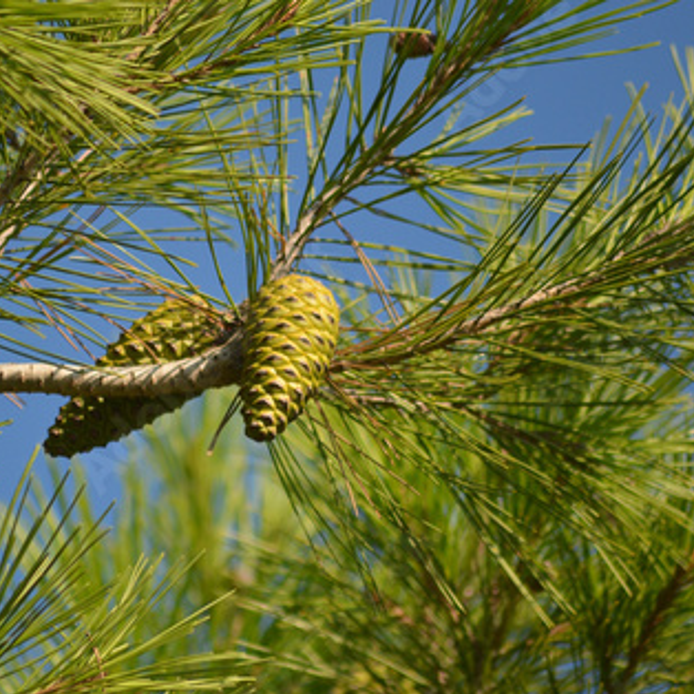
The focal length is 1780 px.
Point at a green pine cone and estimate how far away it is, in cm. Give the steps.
Position in the image: (135, 350)
Edges: (56, 456), (208, 306)
Size in pixels = √((208 − 56)² + (456 − 306)²) = 214 px
Real size ≈ 7.8 cm
Depth = focal length × real size / size in pixels = 1780 × 7.8 / 214 = 64.9 cm
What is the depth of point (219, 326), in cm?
64.8
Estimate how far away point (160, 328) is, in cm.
65.2
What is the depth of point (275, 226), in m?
0.670
